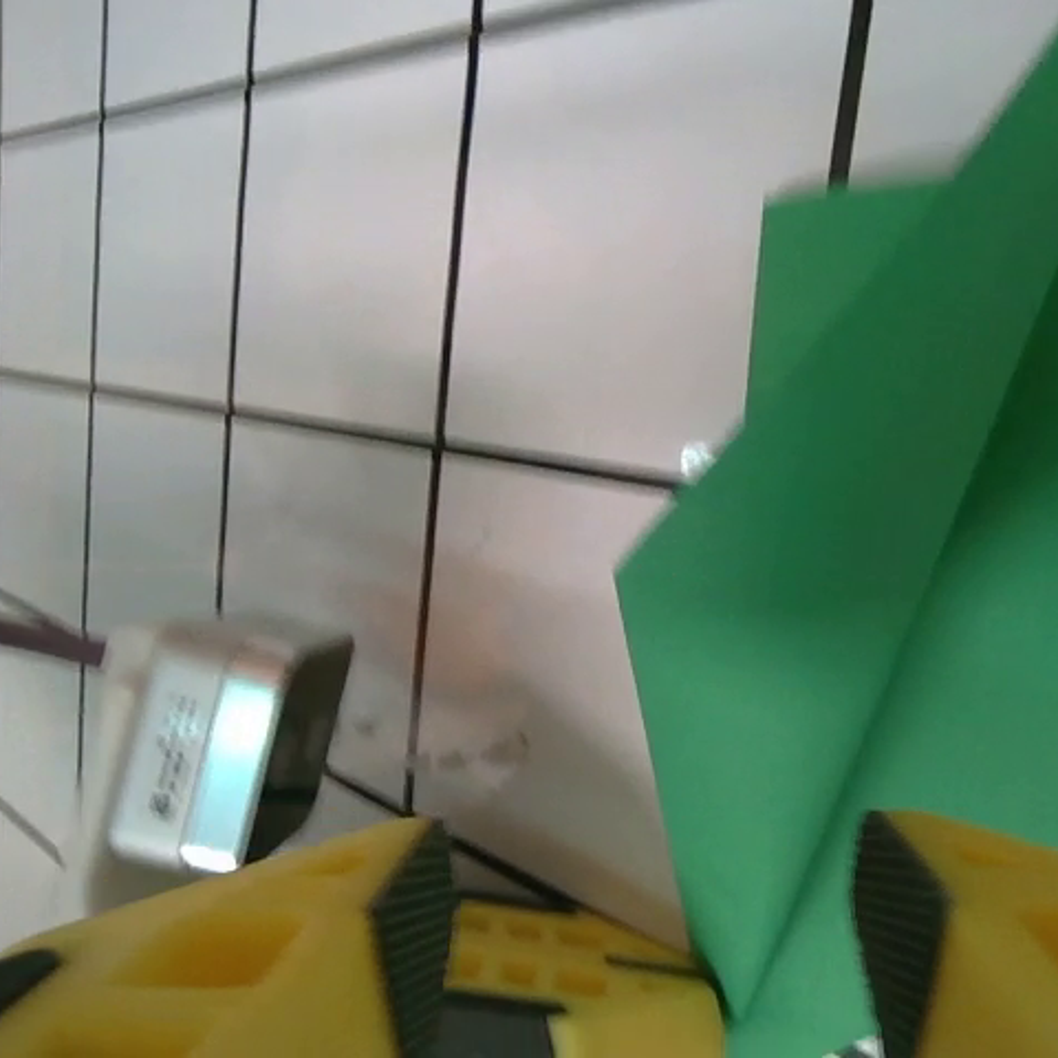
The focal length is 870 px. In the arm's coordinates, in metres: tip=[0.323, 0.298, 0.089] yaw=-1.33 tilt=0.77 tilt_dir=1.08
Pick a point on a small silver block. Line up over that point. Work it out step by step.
Small silver block: pixel (219, 750)
Spot straight below the gripper: (903, 735)
Gap right in the picture ≈ -0.090 m
Gap up in the picture ≈ 0.002 m
Picture right, in the arm's axes = (cos(yaw), sin(yaw)) = (cos(-1.33), sin(-1.33)) = (0.238, -0.971)
Picture up, in the arm's axes = (-sin(yaw), cos(yaw)) = (0.971, 0.238)
Move = gap right × picture right + gap up × picture up = -0.090 × (0.238, -0.971) + 0.002 × (0.971, 0.238) = (-0.019, 0.088) m
Goal = tip + move = (0.323, 0.298) + (-0.019, 0.088) = (0.304, 0.386) m
Length of the move = √((-0.019)² + 0.088²) = 0.090 m
Lined up before moving (within 0.02 m)? 0.090 ≥ 0.02, so no
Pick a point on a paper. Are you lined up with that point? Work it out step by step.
Paper: pixel (990, 596)
Spot straight below the gripper: (903, 735)
Gap right in the picture ≈ 0.015 m
Gap up in the picture ≈ 0.025 m
Picture right, in the arm's axes = (cos(yaw), sin(yaw)) = (cos(-1.33), sin(-1.33)) = (0.238, -0.971)
Picture up, in the arm's axes = (-sin(yaw), cos(yaw)) = (0.971, 0.238)
Move = gap right × picture right + gap up × picture up = 0.015 × (0.238, -0.971) + 0.025 × (0.971, 0.238) = (0.028, -0.009) m
Goal = tip + move = (0.323, 0.298) + (0.028, -0.009) = (0.351, 0.289) m
Length of the move = √(0.028² + (-0.009)²) = 0.029 m
Lined up (within 0.02 m)? 0.029 ≥ 0.02, so no
